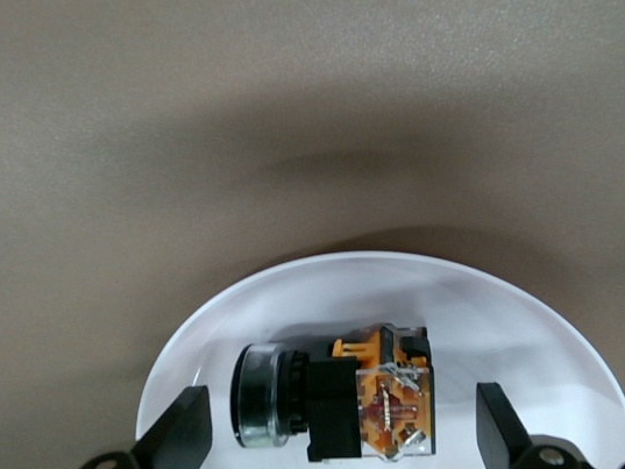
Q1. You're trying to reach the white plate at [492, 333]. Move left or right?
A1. right

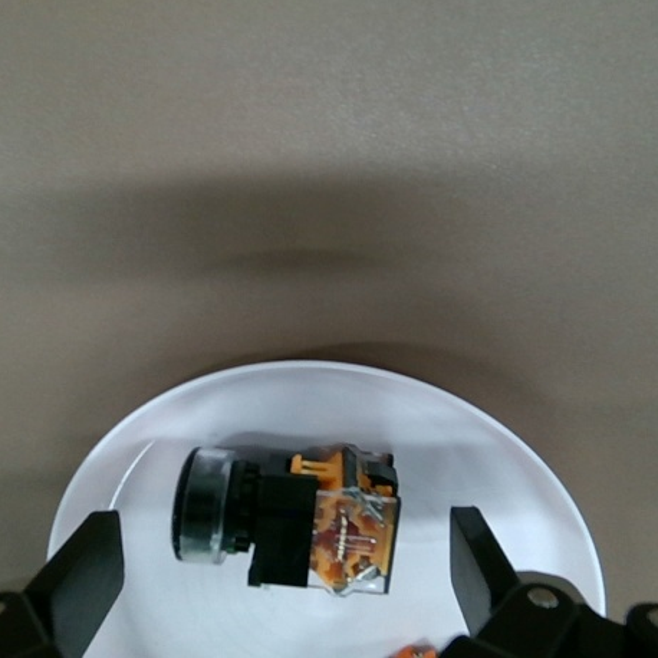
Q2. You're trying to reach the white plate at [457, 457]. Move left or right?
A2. right

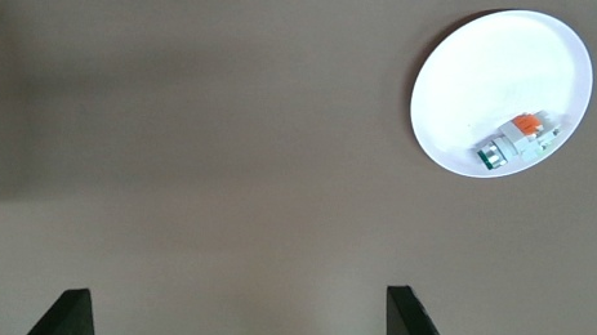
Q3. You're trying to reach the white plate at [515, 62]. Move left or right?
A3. right

